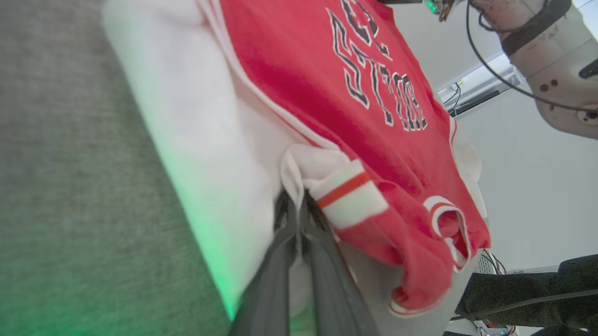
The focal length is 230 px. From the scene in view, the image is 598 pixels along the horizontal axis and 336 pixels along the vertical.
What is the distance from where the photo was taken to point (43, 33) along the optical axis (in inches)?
2.09

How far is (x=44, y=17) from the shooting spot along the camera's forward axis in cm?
5.4
